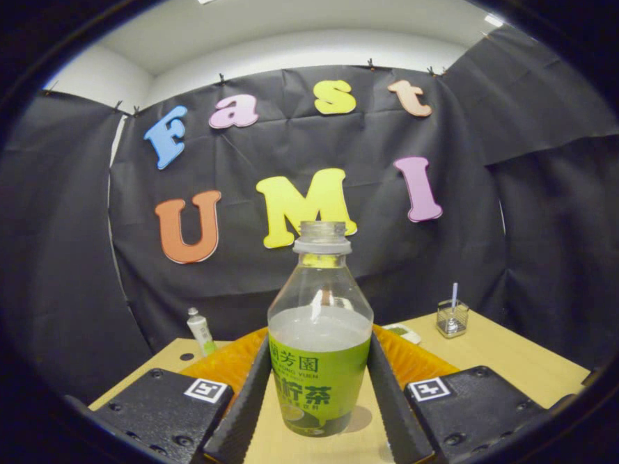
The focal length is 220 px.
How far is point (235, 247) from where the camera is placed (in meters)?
0.80

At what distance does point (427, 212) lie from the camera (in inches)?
31.36

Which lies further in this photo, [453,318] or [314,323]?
[453,318]

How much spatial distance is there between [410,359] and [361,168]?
2.736ft

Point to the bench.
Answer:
(497,354)

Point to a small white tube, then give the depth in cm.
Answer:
[200,330], 54.0 cm

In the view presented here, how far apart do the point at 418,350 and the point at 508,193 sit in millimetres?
1081

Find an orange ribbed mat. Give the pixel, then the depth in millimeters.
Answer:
(419, 361), 87 millimeters

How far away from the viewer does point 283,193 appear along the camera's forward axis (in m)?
0.83

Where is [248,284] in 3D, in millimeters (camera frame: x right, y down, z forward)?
(-224, 220, 783)

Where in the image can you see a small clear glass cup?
[452, 318]

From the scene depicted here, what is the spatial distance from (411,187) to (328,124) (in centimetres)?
45.0

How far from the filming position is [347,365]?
0.10m

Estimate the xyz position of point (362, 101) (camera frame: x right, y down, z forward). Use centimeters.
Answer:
(23.2, -69.4, 84.7)

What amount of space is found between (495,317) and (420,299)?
0.54m

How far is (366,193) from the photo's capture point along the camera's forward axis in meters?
0.81

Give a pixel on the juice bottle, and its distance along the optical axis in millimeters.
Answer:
(319,346), 100 millimeters

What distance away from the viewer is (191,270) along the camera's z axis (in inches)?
30.80

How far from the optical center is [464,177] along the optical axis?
80.1 centimetres

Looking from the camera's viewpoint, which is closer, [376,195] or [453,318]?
[453,318]

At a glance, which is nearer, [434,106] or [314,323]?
[314,323]

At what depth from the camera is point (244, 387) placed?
75 millimetres
